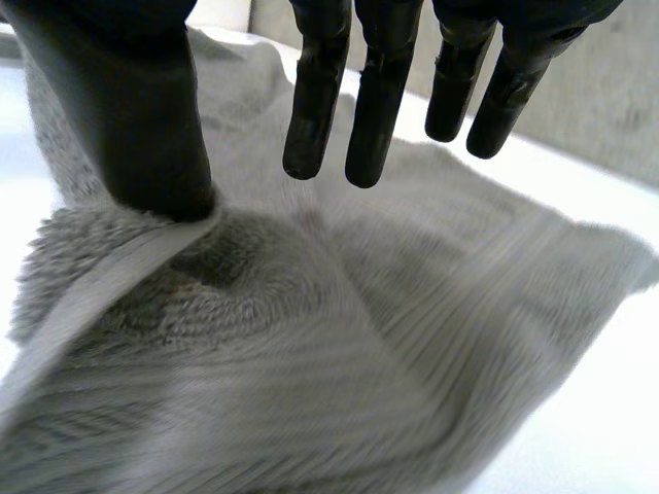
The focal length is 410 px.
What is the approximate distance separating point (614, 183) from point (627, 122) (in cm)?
8.8

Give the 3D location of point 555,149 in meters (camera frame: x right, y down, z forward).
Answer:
(0.341, -0.140, 0.599)

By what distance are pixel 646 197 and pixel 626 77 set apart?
0.160 m

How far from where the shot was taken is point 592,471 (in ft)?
0.641

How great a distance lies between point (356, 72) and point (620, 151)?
46.1 cm

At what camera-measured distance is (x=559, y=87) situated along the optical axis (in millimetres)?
578

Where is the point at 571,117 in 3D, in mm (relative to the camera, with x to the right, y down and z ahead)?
(354, -181, 579)

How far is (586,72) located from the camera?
0.553 meters

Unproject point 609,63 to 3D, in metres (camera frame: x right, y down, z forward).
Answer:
(0.377, -0.240, 0.535)

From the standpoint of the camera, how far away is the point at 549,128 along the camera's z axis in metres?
0.600

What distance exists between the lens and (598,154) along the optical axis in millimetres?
570

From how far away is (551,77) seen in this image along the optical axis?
0.581m

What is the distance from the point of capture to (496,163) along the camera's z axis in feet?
1.618

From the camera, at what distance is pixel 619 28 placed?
519 millimetres

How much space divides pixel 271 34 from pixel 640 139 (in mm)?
732

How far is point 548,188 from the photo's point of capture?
0.458 m

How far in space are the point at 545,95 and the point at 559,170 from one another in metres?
0.142
